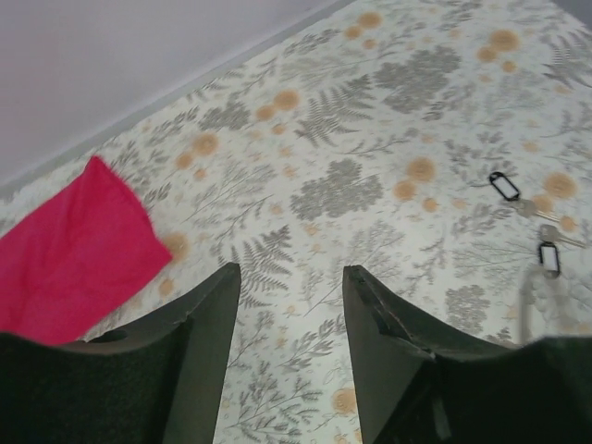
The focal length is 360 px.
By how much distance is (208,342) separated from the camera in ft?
0.311

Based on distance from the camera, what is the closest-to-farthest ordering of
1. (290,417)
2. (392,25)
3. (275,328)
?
(290,417) → (275,328) → (392,25)

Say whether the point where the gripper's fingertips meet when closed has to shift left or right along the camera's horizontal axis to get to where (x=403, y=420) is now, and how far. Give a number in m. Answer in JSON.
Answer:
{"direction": "right", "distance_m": 0.024}

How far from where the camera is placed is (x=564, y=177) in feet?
1.587

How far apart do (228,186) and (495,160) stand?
1.257 feet

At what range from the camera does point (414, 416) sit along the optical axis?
2.54 inches

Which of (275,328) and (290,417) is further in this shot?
(275,328)

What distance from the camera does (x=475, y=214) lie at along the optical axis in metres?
0.477

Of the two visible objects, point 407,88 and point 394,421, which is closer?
point 394,421

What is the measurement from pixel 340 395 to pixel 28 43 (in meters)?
0.577

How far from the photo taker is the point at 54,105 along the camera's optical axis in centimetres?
52.5

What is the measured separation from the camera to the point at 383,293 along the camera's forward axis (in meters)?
0.107

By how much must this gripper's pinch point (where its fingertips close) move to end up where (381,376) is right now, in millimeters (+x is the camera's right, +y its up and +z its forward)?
(23, -16, -66)

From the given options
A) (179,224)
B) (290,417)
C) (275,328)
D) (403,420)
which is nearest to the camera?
(403,420)

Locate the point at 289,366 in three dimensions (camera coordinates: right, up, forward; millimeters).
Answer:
(-11, -169, 433)

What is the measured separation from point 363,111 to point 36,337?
1.794 ft

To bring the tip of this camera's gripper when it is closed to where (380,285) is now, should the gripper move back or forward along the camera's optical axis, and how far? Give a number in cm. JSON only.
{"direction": "back", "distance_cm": 3.4}

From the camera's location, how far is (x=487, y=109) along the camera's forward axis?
53.3 cm

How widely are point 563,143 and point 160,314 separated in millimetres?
597

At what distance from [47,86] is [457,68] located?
610 millimetres

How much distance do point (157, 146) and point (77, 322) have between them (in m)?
0.280

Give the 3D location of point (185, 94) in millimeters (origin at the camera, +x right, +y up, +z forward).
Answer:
(-189, 222, 601)

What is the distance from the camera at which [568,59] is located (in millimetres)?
551

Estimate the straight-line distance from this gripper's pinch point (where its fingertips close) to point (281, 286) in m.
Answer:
0.326

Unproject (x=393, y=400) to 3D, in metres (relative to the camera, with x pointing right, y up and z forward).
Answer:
(0.020, -0.036, 0.073)

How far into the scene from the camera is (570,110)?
1.702ft

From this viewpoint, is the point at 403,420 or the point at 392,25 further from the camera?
the point at 392,25
